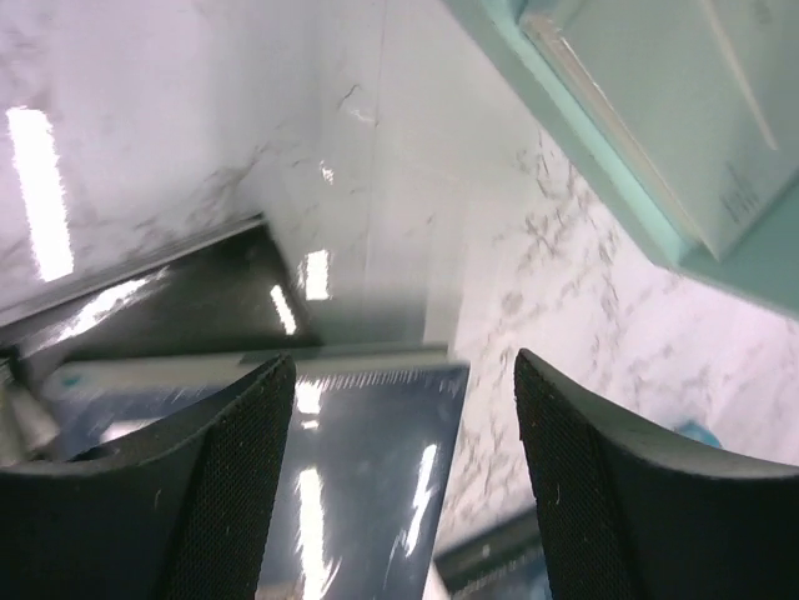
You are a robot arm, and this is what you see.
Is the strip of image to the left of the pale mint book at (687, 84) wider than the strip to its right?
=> yes
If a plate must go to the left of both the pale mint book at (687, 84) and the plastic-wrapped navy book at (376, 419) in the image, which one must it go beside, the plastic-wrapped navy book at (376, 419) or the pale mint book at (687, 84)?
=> the plastic-wrapped navy book
